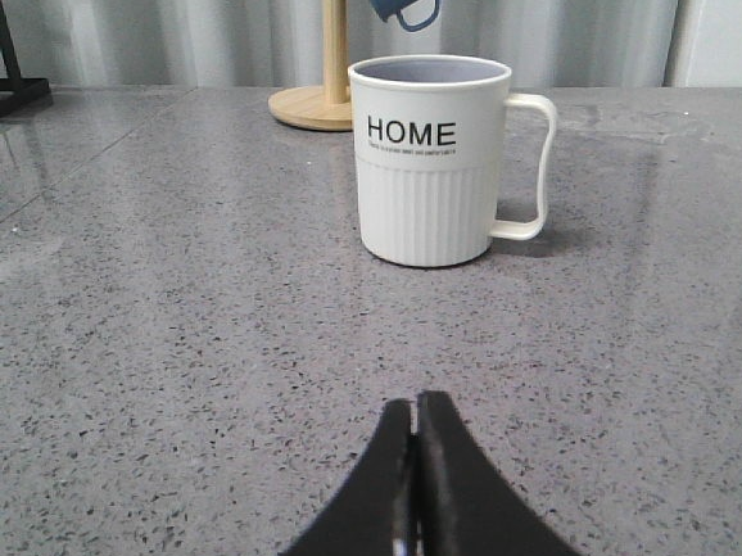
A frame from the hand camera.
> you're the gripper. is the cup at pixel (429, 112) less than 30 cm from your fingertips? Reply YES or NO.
YES
